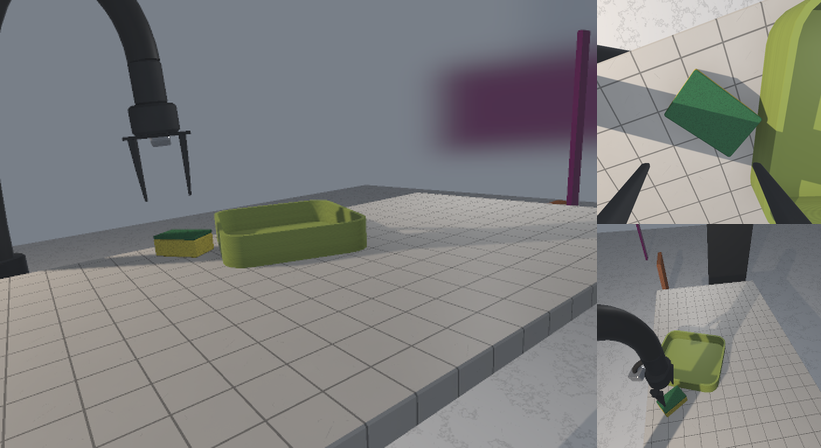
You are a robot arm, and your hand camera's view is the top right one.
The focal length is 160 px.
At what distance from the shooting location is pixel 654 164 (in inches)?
9.13

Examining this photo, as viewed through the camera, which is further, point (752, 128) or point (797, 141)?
point (797, 141)

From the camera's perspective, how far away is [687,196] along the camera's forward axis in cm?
25.3

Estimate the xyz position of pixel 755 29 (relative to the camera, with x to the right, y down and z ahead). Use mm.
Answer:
(54, -97, 190)

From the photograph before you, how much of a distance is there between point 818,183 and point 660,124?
0.260m

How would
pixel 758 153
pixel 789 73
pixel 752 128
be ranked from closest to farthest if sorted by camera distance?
pixel 789 73 → pixel 752 128 → pixel 758 153

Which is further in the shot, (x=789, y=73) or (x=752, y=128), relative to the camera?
(x=752, y=128)

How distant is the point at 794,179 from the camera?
10.03 inches

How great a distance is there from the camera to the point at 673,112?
0.561 ft

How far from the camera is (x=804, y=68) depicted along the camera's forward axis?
0.672ft

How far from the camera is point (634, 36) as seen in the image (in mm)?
804

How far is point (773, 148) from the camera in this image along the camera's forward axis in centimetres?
17.7

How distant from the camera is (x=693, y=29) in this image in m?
0.184

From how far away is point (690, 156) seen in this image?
233 millimetres

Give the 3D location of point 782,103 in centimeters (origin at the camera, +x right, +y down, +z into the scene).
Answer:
(7.3, -0.8, 16.2)

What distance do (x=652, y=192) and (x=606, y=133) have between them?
11.2cm

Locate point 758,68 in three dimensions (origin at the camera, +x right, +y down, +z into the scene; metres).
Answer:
(0.062, -0.055, 0.203)

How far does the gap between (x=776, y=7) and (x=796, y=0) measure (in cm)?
2.4

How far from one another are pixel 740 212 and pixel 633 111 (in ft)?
0.773

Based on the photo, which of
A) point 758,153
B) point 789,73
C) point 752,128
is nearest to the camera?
point 789,73

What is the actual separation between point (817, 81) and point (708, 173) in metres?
0.195

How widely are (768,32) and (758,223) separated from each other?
300 millimetres

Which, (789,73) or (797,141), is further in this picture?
(797,141)
